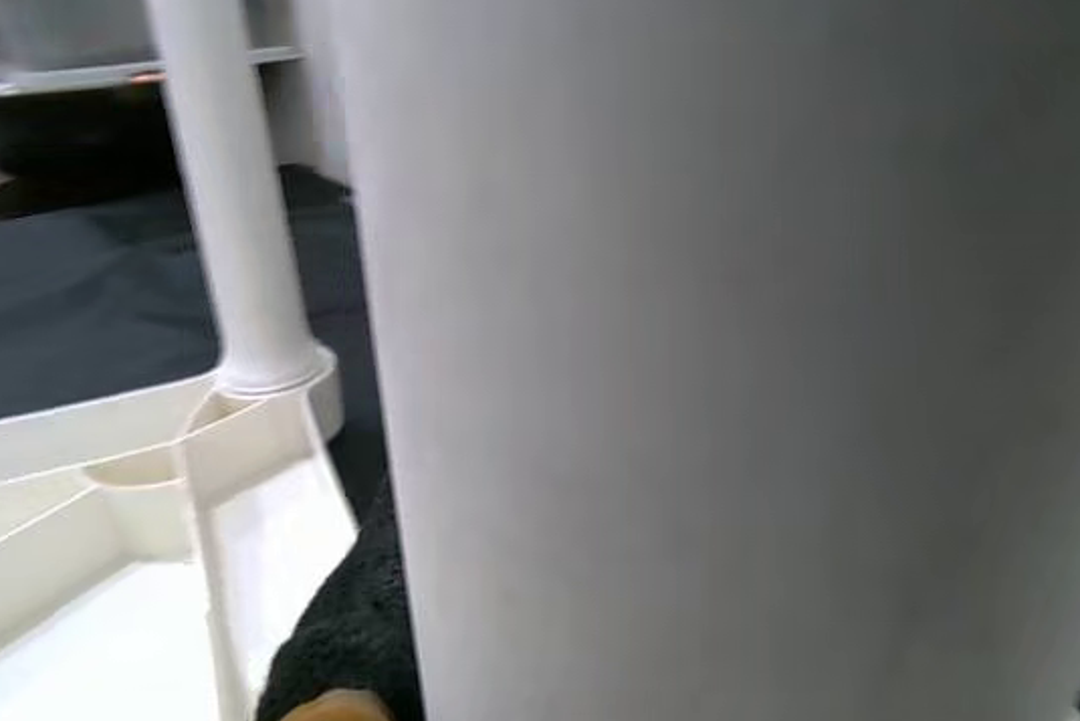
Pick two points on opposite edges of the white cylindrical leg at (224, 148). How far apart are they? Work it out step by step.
Actual span ≈ 3.1 cm
Edges: (183, 157), (266, 140)
Span in pixels = sqrt((266 - 183)^2 + (157 - 140)^2) = 85 px
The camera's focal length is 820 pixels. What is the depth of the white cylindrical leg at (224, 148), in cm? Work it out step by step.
Depth = focal length * actual span / span in pixels = 820 * 3.1 / 85 = 29.9 cm
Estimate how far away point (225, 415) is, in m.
0.339
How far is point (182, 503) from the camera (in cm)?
29.6
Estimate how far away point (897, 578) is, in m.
0.046
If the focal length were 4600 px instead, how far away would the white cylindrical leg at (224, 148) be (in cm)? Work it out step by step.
Depth = focal length * actual span / span in pixels = 4600 * 3.1 / 85 = 167.8 cm
